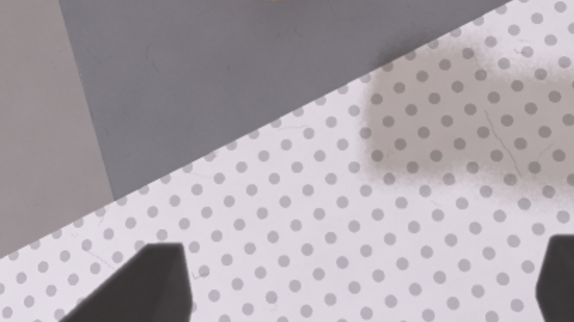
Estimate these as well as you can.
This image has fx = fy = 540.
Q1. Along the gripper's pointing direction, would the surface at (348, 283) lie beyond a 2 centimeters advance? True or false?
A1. true

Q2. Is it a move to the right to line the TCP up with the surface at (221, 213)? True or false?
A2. false

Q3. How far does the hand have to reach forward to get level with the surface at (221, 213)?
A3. 6.9 centimeters

